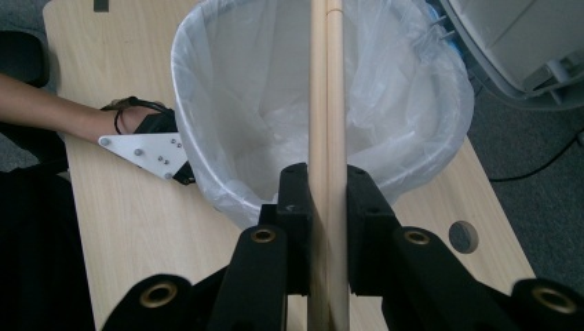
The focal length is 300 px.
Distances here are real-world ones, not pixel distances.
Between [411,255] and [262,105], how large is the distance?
354mm

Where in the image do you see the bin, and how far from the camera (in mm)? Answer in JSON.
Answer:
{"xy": [208, 124], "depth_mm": 220}

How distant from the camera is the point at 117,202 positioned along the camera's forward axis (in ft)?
1.330

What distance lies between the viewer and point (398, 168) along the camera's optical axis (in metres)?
0.210

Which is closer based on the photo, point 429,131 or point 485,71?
point 485,71

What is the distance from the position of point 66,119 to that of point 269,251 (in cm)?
39.6

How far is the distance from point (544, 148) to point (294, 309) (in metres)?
1.512

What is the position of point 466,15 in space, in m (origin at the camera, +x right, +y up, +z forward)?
(0.125, 0.107, 0.212)

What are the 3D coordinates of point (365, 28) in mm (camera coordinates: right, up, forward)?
(67, 124, 270)

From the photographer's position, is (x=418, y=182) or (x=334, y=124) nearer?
(x=334, y=124)

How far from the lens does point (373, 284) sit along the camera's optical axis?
0.258 ft

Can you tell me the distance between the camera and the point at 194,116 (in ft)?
0.667

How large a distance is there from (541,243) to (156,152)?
4.955ft

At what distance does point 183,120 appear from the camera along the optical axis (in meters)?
0.194

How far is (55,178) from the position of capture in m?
0.494

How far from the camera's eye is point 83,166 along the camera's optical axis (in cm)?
41.2

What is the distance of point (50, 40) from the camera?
45.3 cm

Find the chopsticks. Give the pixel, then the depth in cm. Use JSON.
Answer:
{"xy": [327, 104], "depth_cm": 10.3}

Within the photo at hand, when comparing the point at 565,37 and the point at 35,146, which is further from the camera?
the point at 35,146
